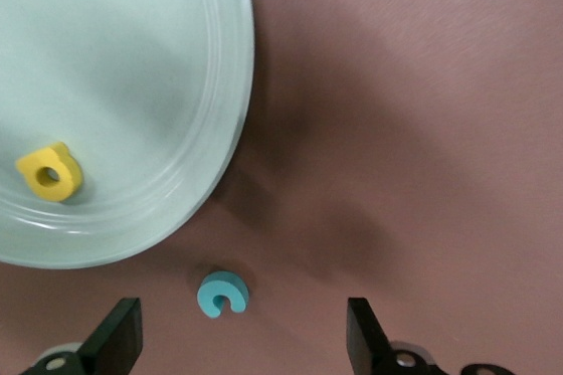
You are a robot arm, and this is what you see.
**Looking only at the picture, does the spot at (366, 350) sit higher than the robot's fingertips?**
no

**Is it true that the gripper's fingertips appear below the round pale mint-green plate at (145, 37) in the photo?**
yes

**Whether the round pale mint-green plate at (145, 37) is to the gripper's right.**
no

